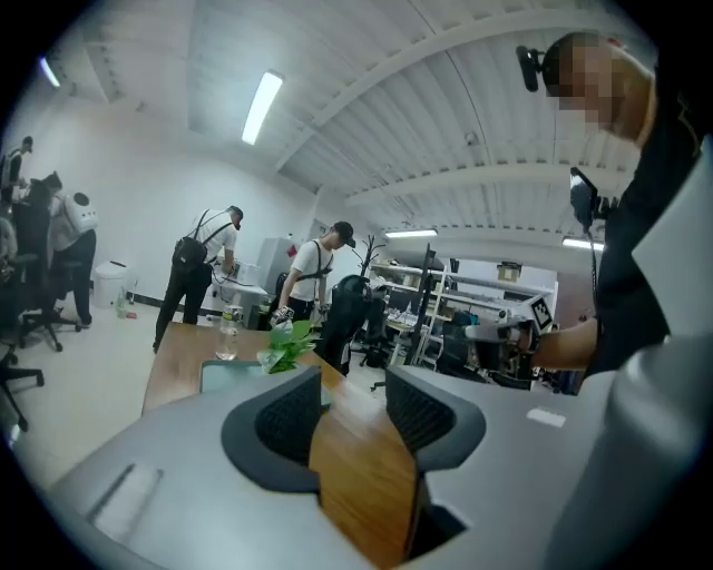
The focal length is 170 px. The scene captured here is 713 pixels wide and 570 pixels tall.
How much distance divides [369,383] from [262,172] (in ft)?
11.89

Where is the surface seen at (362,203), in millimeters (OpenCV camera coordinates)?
(134, -1531, 3013)

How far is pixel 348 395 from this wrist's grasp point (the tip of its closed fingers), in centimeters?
48.6

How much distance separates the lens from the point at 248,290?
1.67 m

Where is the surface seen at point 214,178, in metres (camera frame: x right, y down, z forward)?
(-2.155, -1.602, 1.852)

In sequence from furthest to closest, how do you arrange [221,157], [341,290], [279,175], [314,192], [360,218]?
[360,218]
[314,192]
[279,175]
[221,157]
[341,290]

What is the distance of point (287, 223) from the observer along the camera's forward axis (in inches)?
111.59

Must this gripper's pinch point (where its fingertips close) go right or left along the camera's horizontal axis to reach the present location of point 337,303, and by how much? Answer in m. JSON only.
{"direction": "left", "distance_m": 0.118}

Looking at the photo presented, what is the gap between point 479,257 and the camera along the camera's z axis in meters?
3.04

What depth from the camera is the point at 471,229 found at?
9.417 feet

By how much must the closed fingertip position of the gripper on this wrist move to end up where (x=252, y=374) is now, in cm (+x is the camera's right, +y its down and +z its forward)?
(-31.5, 21.9, 30.6)

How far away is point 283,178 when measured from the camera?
2617 millimetres

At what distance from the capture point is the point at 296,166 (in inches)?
100.98

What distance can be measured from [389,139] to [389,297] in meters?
2.67

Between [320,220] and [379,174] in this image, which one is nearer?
[379,174]

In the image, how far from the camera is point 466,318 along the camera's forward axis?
200.3cm

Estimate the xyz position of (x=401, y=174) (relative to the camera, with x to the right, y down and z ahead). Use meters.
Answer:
(0.684, -1.626, 2.191)

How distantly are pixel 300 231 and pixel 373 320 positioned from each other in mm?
2114

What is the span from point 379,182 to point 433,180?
952mm

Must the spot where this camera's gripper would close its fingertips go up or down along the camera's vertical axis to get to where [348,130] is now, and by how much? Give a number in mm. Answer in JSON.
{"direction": "up", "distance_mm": 1929}

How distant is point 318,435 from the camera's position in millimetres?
291

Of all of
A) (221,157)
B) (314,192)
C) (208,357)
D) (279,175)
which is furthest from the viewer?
(314,192)

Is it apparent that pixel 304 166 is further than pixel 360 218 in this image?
No

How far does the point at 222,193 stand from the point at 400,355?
3.86 m

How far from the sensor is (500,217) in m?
2.21

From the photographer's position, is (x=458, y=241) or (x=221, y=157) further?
(x=458, y=241)

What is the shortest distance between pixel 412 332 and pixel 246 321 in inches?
92.62
